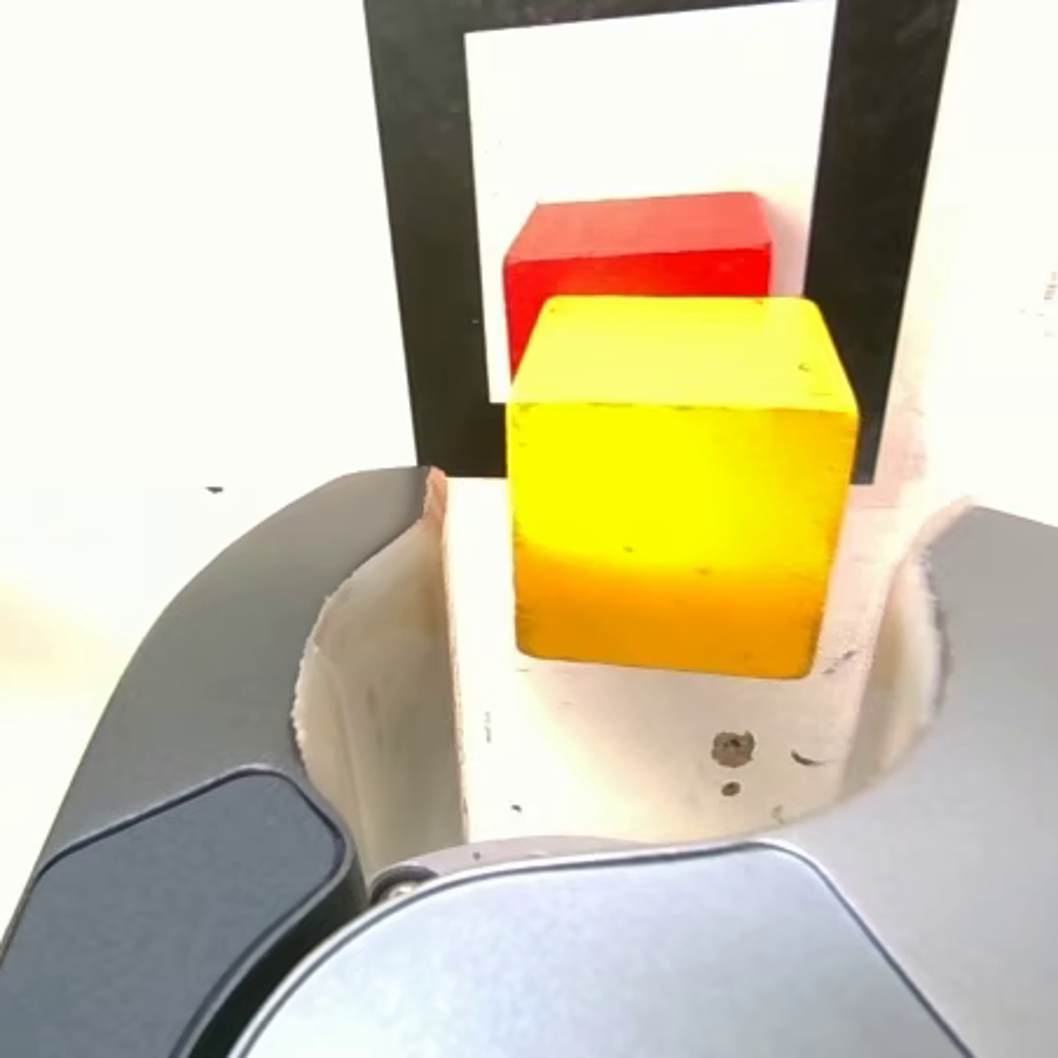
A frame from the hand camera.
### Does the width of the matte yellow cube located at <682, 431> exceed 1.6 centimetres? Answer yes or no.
Yes

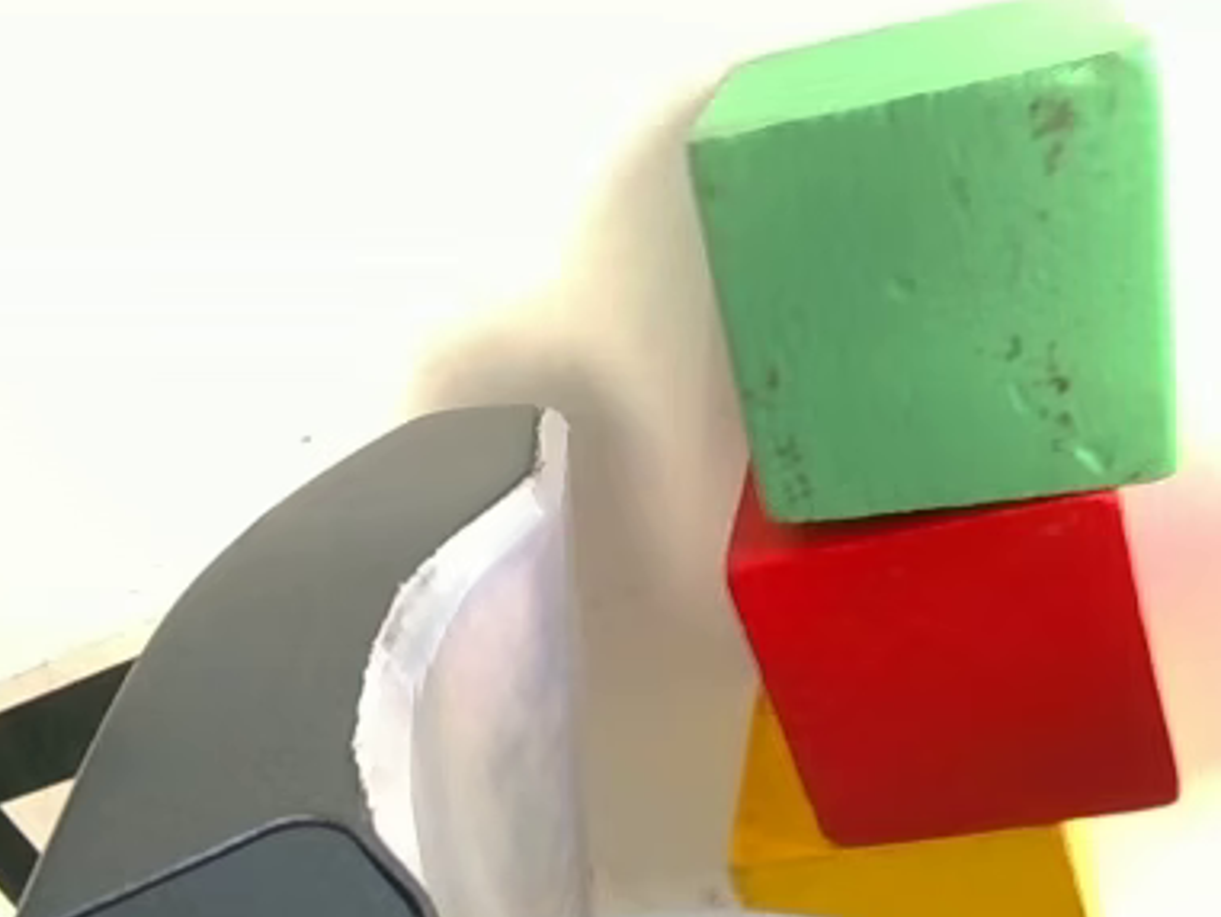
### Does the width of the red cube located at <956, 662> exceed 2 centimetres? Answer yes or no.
Yes

